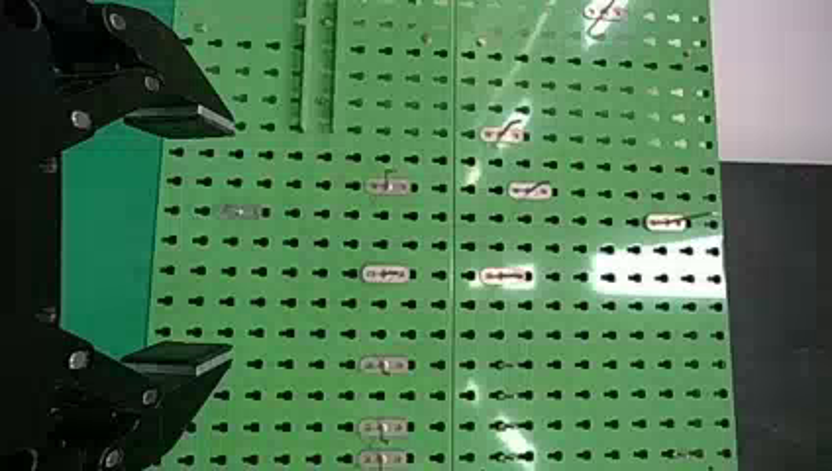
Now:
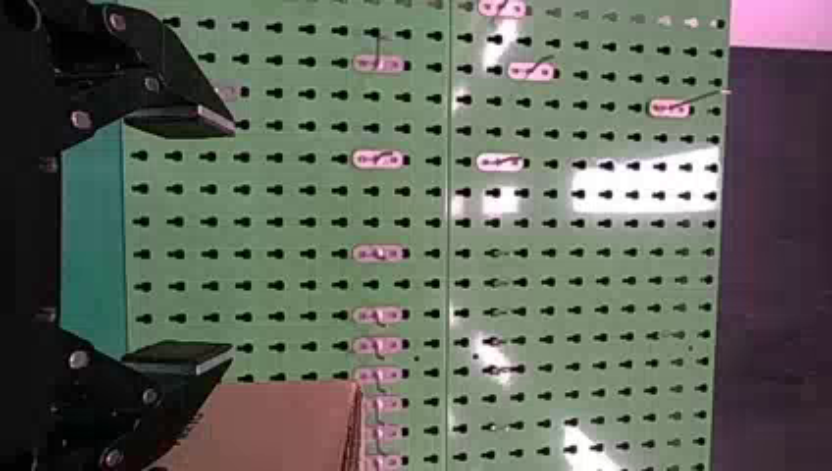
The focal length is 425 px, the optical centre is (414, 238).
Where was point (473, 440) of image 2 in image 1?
out of view
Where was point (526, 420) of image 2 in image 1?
out of view
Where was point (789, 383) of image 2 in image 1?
out of view
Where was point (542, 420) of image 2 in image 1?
out of view
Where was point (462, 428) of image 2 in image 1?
out of view
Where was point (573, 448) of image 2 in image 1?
out of view
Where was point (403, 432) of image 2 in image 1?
out of view
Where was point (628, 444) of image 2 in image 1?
out of view
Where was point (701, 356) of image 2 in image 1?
out of view
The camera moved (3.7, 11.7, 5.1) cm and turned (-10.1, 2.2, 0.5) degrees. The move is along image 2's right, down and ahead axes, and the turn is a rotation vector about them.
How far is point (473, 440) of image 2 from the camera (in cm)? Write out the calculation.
Match in image 1: out of view, so can't triangulate
Depth by eye ≈ 78.3 cm
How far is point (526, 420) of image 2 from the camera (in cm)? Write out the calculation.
Match in image 1: out of view, so can't triangulate
Depth by eye ≈ 79.2 cm
